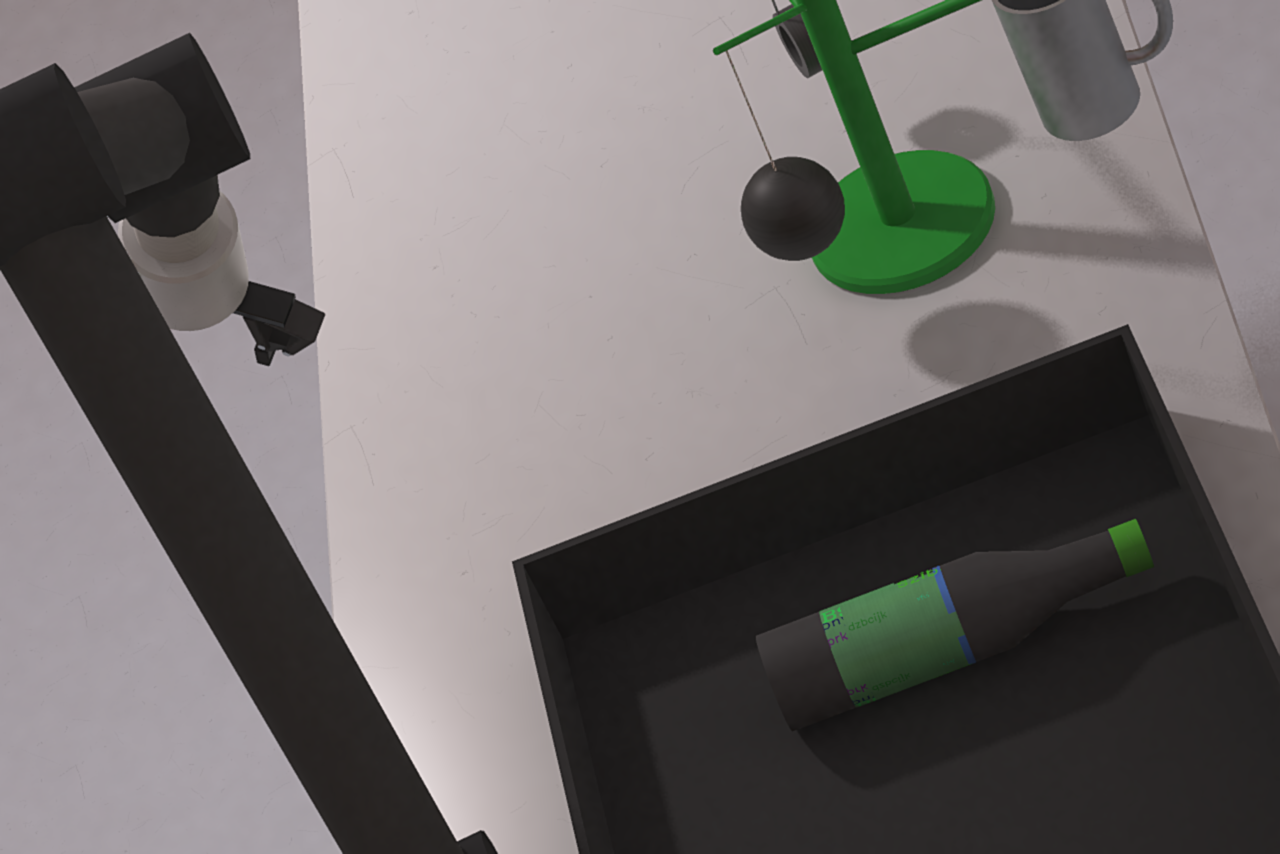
Q1. Ranking the spot at column 366, row 821 and the ball at pixel column 792, row 208 by distance from the camera, which comes out farther?
A1. the ball at pixel column 792, row 208

Q2. What depth would a depth sensor at the camera report for the bottle at pixel column 935, row 622 in centimeters?
A2. 201cm

Q3. How far is the bottle at pixel column 935, row 622 located from the ball at pixel column 792, row 208 in centimeters?
A3. 32cm

Q4. The spot at column 912, row 810 — depth in centimeters?
A4. 199cm

